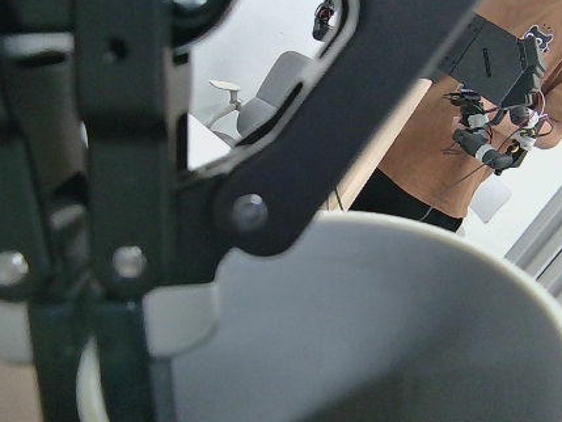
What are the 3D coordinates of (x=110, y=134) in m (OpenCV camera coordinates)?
(-0.024, -0.011, 0.085)

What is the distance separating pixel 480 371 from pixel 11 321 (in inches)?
3.39

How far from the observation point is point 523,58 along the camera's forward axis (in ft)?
3.486

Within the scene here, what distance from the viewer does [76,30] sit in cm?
7.8

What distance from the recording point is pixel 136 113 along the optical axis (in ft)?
0.271

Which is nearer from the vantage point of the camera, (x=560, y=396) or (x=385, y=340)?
(x=560, y=396)

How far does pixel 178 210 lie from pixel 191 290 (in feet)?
0.045

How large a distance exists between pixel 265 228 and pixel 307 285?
0.138 ft

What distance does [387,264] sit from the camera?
126 mm

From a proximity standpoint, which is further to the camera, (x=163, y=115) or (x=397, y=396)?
(x=397, y=396)

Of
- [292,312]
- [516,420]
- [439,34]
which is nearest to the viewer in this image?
[439,34]

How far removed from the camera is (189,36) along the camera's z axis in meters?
0.083

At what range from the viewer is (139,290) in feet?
0.307

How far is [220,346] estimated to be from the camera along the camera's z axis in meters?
0.130

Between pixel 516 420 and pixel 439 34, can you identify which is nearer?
pixel 439 34

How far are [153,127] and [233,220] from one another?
1.8 cm

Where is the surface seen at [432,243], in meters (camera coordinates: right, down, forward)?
(0.030, 0.006, 0.119)

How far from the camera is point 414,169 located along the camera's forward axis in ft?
5.096

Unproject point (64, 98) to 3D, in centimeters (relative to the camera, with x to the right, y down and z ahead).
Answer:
(-3.6, -1.9, 10.0)

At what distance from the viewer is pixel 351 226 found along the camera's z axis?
0.396 feet

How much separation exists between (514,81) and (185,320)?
1.095 meters

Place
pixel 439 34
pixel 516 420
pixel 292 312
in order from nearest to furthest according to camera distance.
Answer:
pixel 439 34 < pixel 516 420 < pixel 292 312

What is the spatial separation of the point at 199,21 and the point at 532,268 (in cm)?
47.2
